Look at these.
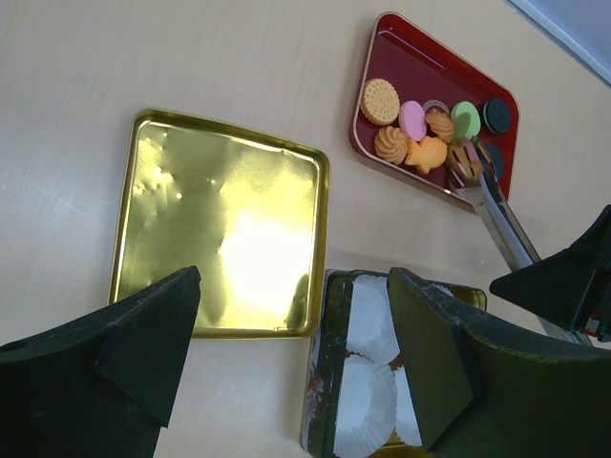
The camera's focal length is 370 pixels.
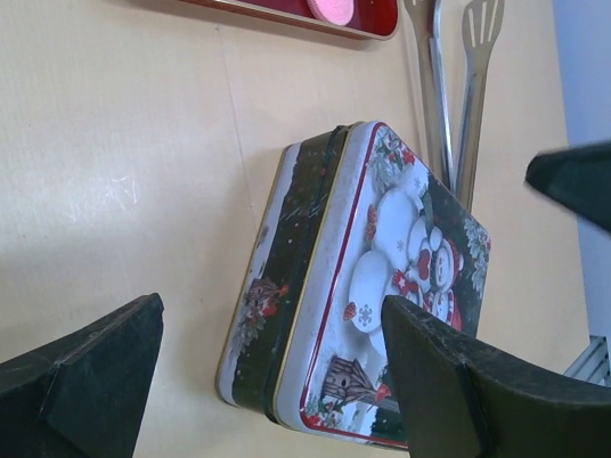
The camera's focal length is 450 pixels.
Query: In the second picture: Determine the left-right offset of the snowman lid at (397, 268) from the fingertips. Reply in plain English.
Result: The left-right offset of the snowman lid at (397, 268) with respect to the end effector is 6.6 centimetres to the right.
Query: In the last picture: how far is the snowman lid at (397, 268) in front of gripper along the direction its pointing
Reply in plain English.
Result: In the gripper's forward direction, the gap from the tips to the snowman lid at (397, 268) measures 7.0 centimetres.
